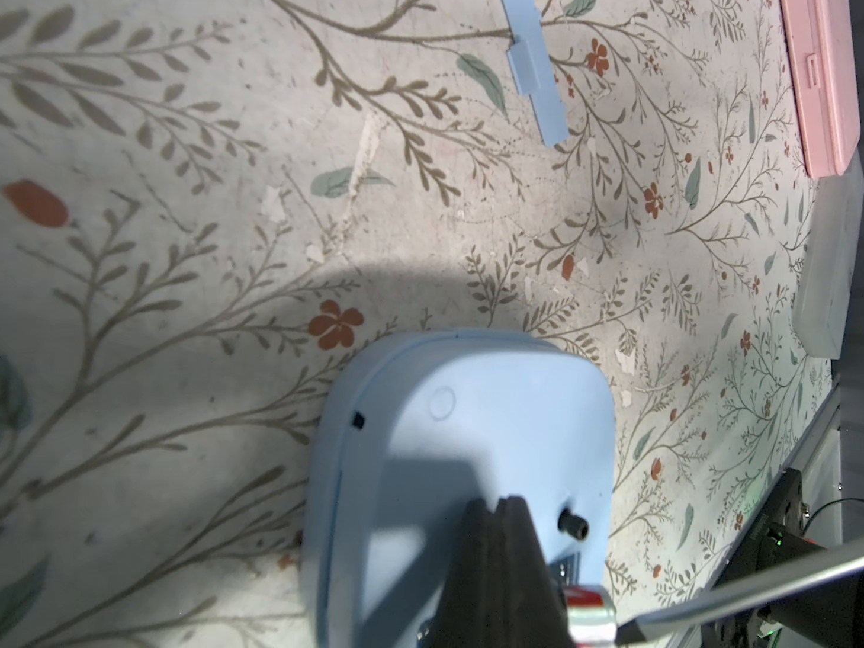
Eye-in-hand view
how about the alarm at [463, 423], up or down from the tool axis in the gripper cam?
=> up
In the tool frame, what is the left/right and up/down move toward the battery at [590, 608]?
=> right 25 mm; down 20 mm
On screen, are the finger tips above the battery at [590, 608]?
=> yes
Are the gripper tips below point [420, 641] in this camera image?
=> no
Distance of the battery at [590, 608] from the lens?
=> about 97 mm
